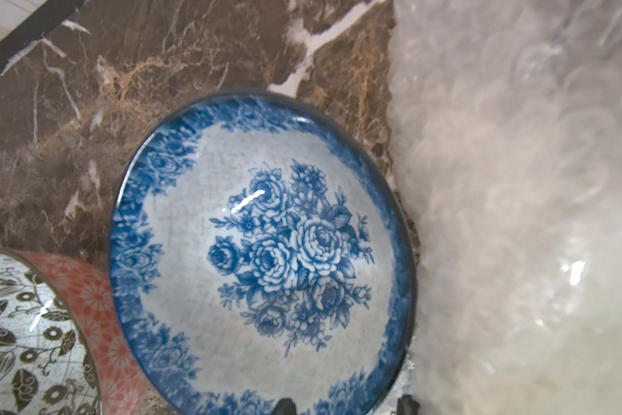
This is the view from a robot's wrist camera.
Projected onto the approach axis, the distance from the fingertips to the blue-patterned bowl at (264,272) comes to 2.5 in.
Relative to my fingers, the bubble wrap sheet at (582,104) is on my right.
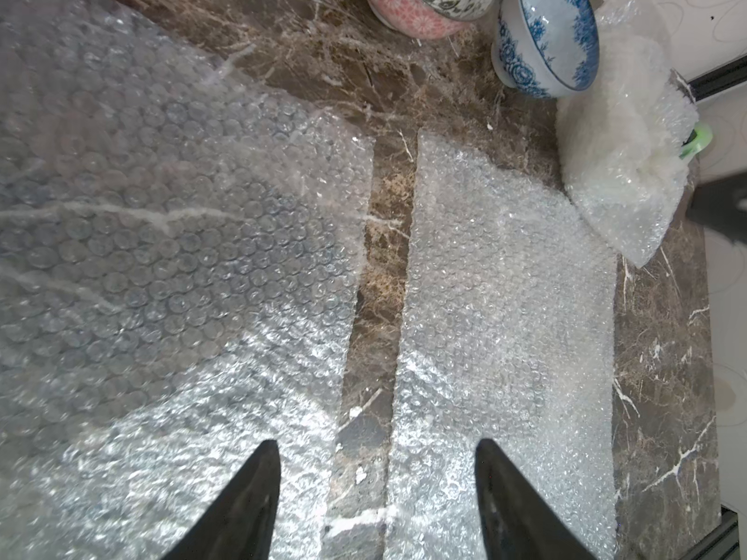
Projected onto the approach axis, the distance from the fingertips to the blue-patterned bowl at (546,38) comes to 12.6 in.
Relative to my fingers, the blue-patterned bowl at (546,38) is on my right.
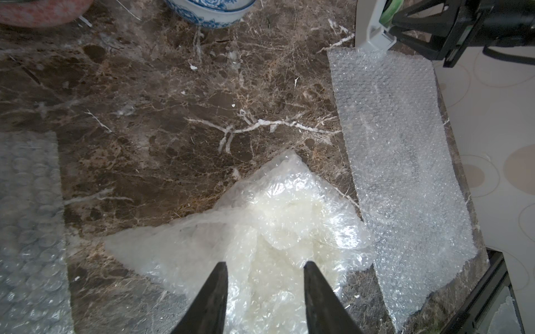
Projected onto the approach axis, the distance from the fingertips to the bowl at (212,14) comes to 5.9 in.
Relative to my fingers, the bowl at (212,14) is on my left.
